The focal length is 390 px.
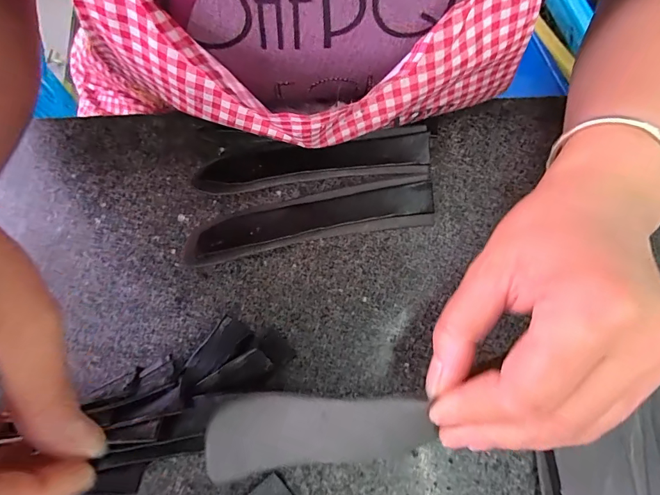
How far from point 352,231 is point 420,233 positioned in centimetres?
4.6

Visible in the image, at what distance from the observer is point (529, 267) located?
15.8cm

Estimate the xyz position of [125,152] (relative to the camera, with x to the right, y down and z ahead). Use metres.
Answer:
(-0.149, -0.070, 0.289)

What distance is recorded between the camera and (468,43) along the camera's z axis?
191 mm

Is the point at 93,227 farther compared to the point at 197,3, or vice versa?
the point at 93,227

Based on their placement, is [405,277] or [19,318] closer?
[19,318]

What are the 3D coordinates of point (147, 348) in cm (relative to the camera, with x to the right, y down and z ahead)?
(-11.2, 6.2, 25.0)

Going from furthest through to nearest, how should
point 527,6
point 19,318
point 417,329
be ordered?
1. point 417,329
2. point 527,6
3. point 19,318

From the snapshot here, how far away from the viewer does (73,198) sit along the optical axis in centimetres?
28.0

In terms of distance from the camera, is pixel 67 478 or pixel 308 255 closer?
pixel 67 478

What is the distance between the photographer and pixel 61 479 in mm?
154

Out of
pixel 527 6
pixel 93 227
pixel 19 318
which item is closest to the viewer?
pixel 19 318

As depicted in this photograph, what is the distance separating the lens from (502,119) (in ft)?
0.947

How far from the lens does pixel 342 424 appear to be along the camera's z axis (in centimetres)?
18.4

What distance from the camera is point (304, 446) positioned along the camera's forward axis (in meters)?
0.188

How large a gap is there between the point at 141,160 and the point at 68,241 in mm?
74

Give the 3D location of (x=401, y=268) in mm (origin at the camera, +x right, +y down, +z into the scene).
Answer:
(48, 13, 259)

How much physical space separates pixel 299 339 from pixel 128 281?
0.388 ft

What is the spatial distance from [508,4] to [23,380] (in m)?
0.262

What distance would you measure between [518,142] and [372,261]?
0.143 metres

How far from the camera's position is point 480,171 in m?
0.277

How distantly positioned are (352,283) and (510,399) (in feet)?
0.428

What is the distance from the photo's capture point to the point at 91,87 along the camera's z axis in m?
0.351
